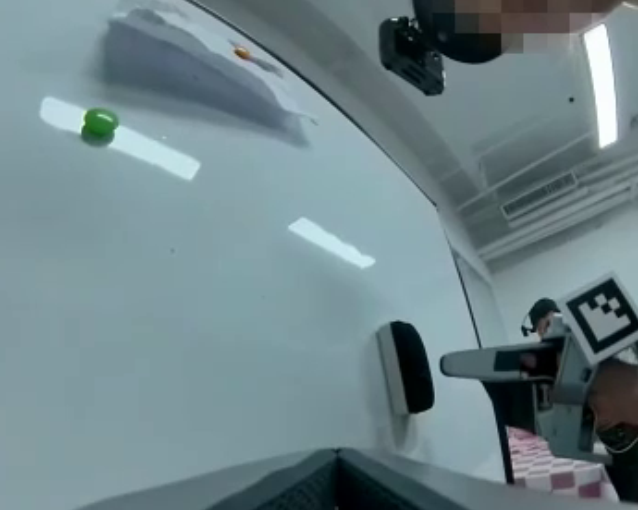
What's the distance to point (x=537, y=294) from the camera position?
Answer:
From where the picture was taken, point (x=537, y=294) is about 287.5 centimeters away.
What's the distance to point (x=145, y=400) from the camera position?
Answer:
From where the picture was taken, point (x=145, y=400) is about 12.7 centimeters away.
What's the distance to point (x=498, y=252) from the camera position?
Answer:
From where the picture was taken, point (x=498, y=252) is about 331.3 centimeters away.
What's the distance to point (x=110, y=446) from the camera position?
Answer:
From where the picture was taken, point (x=110, y=446) is about 10.2 centimeters away.
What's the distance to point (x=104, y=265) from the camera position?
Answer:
From where the picture was taken, point (x=104, y=265) is about 14.9 centimeters away.
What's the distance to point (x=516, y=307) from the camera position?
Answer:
From where the picture was taken, point (x=516, y=307) is about 298.8 centimeters away.
